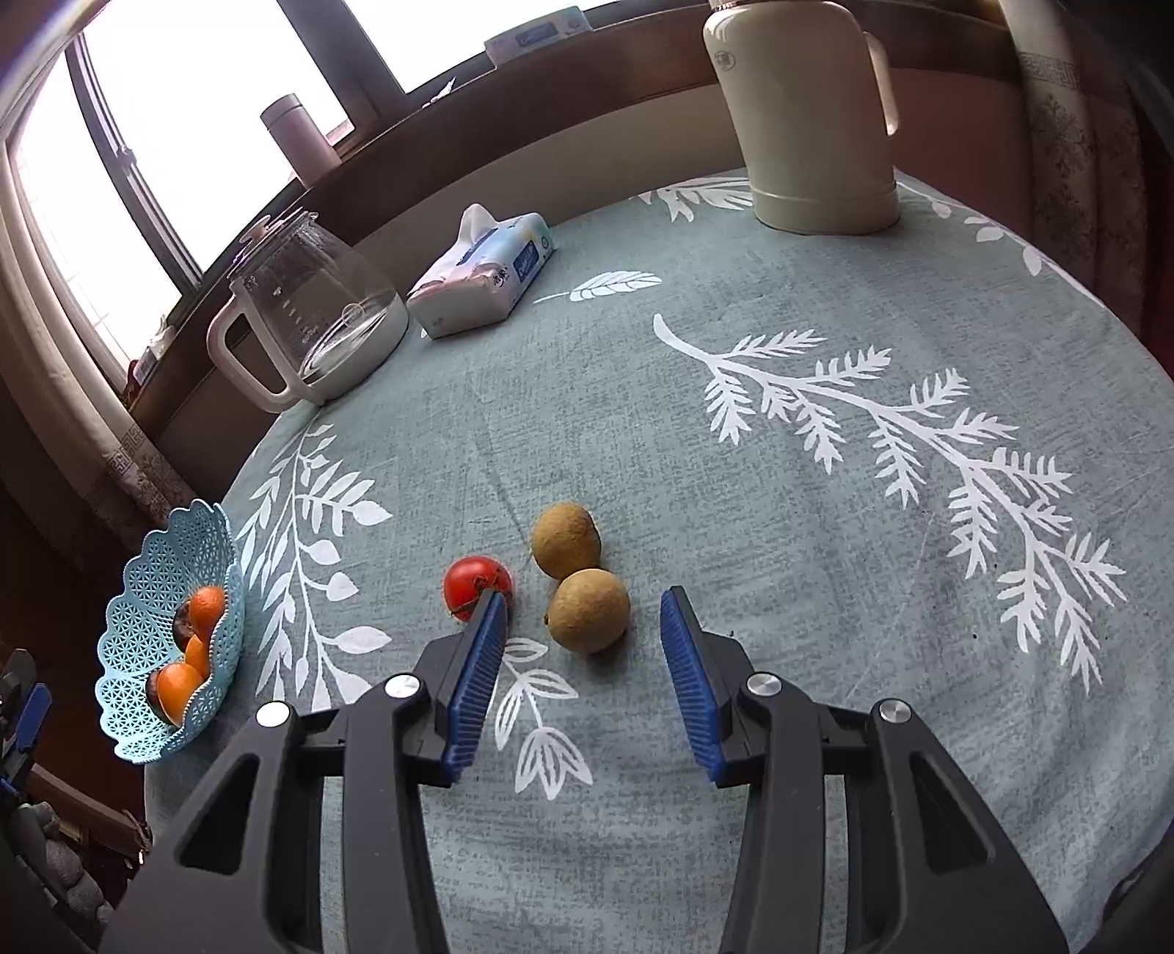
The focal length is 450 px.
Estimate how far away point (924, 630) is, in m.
0.102
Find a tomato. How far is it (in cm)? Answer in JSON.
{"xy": [470, 574], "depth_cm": 16.4}
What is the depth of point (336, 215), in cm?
47.9
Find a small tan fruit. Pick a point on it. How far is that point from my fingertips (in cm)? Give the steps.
Where the fingertips would meet: pixel (587, 609), depth ≈ 12.9 cm
Small tan fruit: pixel (588, 610), depth ≈ 13.4 cm
Ahead = object depth − fingertip depth = 13.4 − 12.9 = 0.5 cm
Right of the fingertips ≈ 0.1 cm
Down from the fingertips ≈ 0.2 cm
Distance = √(ahead² + right² + down²) = √(0.5² + 0.1² + 0.2²) = 0.5 cm
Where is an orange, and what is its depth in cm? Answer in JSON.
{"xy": [205, 607], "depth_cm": 19.2}
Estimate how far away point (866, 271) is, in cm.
20.9
